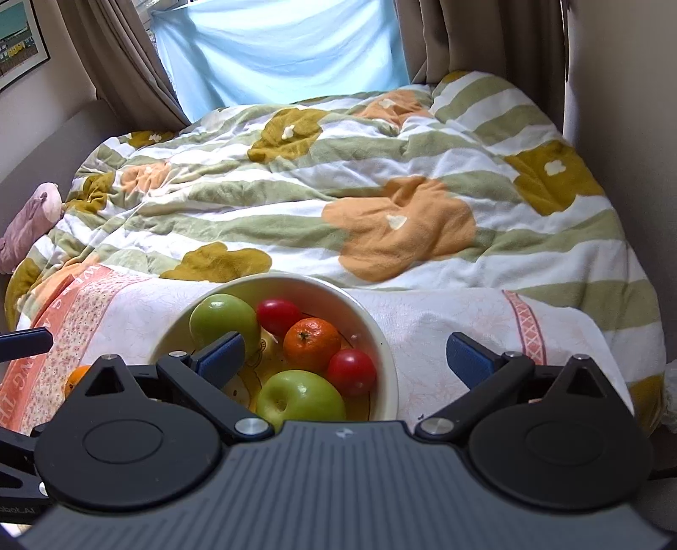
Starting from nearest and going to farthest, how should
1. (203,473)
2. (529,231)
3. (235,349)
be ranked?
(203,473)
(235,349)
(529,231)

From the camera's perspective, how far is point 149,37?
100.3 centimetres

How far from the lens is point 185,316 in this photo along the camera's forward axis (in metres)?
0.241

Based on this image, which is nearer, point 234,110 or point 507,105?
point 507,105

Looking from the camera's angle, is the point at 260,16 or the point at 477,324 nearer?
the point at 477,324

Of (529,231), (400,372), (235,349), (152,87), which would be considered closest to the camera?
(235,349)

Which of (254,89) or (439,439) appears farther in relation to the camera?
(254,89)

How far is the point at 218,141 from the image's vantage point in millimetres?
1011

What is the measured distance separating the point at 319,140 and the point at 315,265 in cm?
36.2

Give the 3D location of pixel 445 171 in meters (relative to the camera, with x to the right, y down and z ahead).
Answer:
(0.208, -0.182, 0.599)

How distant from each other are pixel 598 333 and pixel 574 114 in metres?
1.050

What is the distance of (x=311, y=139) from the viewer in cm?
75.4

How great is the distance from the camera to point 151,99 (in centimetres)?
119.1

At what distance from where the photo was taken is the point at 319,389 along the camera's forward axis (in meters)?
0.158

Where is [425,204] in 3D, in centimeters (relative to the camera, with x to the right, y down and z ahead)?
(15.2, -10.4, 55.7)

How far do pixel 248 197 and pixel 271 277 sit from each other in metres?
0.539

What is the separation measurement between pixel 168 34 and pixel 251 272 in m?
1.442

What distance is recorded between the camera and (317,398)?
15.4 centimetres

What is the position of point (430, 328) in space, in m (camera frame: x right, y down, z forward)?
(0.065, 0.050, 0.225)

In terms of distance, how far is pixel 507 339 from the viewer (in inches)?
7.83

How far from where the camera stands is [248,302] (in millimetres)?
252

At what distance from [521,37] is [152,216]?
1.347m

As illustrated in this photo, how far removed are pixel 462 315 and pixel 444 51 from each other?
3.086 ft
